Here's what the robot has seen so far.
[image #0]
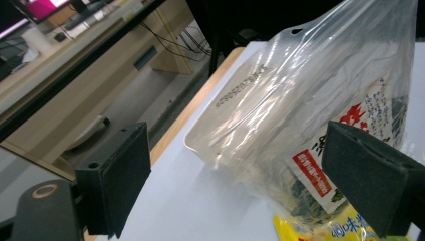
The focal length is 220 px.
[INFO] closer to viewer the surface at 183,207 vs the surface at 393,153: surface at 393,153
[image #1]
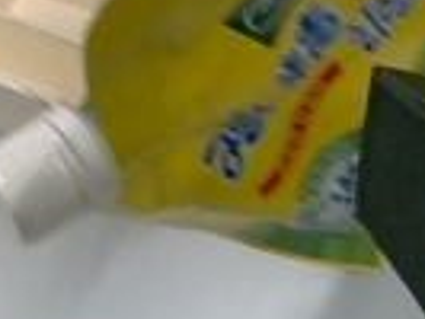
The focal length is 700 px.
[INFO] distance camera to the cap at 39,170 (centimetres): 12.0
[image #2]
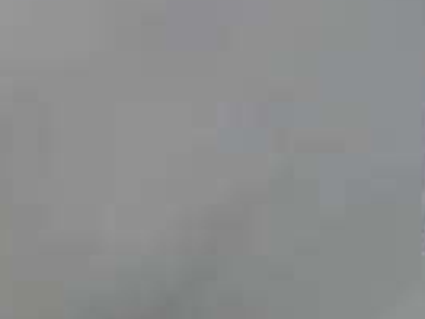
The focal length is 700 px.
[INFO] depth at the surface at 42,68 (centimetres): 20.2
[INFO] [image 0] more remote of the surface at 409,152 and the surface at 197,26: surface at 197,26
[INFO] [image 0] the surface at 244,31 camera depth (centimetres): 154.4
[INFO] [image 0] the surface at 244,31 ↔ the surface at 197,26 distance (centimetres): 75.9
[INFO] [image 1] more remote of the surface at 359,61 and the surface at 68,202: surface at 359,61
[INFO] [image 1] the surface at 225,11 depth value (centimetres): 13.5
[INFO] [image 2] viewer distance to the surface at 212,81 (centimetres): 20.3
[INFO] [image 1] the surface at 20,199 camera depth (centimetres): 11.9
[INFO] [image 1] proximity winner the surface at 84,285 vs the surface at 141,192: surface at 141,192
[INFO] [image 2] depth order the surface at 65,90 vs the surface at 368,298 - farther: surface at 65,90
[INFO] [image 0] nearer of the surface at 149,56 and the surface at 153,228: surface at 153,228
